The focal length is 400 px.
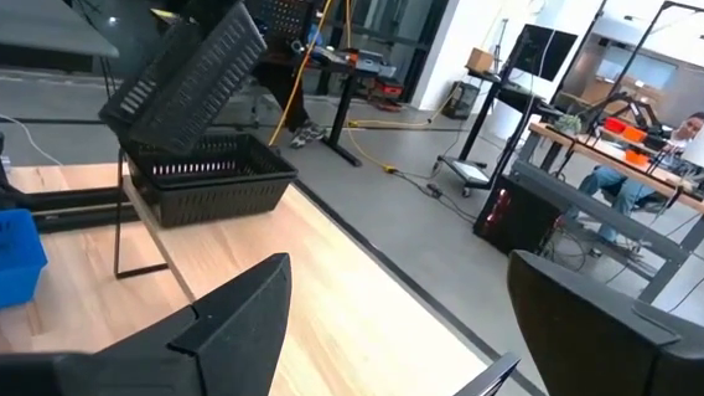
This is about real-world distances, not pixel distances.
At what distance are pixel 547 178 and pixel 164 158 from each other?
2.87 meters

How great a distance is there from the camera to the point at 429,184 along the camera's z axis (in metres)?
3.54

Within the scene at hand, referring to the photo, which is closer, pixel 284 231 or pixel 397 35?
pixel 284 231

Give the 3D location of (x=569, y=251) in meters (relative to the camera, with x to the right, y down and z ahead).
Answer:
(1.663, 0.407, 2.999)

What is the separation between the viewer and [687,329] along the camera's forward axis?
0.06m

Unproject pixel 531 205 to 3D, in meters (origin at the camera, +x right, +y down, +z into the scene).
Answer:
(1.242, 0.051, 2.736)

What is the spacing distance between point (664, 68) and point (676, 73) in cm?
9.3

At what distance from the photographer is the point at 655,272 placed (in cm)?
283.3

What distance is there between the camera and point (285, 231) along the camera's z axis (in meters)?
0.46

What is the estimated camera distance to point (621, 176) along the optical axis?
9.038 ft

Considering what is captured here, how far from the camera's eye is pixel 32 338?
0.42 meters

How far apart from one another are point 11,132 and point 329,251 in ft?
8.94

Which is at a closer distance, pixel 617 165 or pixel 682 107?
pixel 617 165

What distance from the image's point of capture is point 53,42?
828mm

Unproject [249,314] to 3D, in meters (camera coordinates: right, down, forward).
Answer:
(-0.019, 0.022, 0.076)

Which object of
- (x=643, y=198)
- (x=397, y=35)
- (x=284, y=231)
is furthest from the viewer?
(x=397, y=35)

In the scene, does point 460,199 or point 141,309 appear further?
point 460,199

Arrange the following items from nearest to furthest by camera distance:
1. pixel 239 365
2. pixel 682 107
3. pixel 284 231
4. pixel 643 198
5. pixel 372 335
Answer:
pixel 239 365, pixel 372 335, pixel 284 231, pixel 643 198, pixel 682 107

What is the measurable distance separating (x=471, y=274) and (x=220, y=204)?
2251 millimetres

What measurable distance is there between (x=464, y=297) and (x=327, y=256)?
1.95 meters

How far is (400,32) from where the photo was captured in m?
4.61

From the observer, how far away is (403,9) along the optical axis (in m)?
4.45

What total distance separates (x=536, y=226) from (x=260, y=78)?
225.5 cm
